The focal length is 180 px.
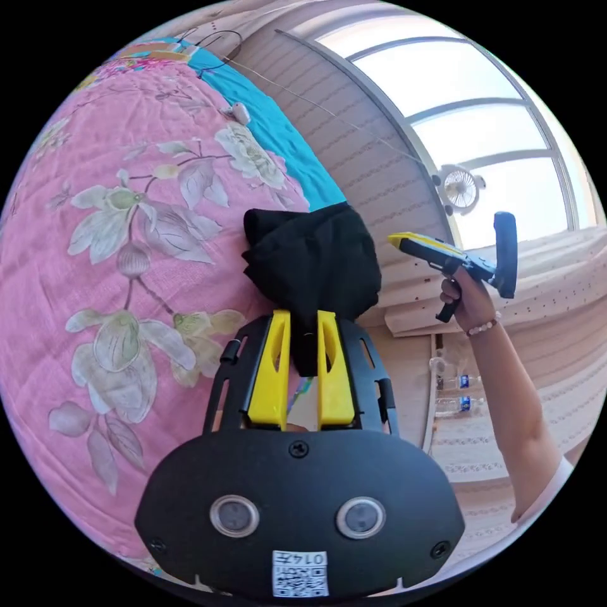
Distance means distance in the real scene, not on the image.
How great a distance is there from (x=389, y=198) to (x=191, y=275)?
3.865 feet

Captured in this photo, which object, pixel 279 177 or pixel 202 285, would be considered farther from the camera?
pixel 279 177

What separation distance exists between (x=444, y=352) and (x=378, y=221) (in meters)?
1.002

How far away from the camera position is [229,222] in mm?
212

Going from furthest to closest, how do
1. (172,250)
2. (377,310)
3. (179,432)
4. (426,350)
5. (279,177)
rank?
(377,310), (426,350), (279,177), (172,250), (179,432)

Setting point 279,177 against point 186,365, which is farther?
point 279,177

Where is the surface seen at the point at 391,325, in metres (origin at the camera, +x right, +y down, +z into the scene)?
(0.659, 0.117, 1.270)

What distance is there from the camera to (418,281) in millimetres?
1045

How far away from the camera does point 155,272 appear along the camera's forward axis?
138mm

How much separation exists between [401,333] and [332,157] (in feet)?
4.427

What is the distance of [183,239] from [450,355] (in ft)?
4.728

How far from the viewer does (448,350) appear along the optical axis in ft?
3.279

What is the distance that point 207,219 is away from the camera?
188 millimetres

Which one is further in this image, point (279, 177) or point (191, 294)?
point (279, 177)

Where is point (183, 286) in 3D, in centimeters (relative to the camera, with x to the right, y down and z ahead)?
(-12.5, -2.4, 15.8)

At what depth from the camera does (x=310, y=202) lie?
0.378 meters

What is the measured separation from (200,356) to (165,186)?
0.698 feet

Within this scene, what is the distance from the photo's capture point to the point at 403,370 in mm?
1089

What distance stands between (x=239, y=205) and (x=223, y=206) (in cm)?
2.9

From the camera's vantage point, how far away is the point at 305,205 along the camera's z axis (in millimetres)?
357

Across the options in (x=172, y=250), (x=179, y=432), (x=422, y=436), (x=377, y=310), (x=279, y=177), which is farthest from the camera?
(x=377, y=310)

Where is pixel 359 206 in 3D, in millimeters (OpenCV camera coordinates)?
(361, -686, 1035)

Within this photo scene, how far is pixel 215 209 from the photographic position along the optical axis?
200mm
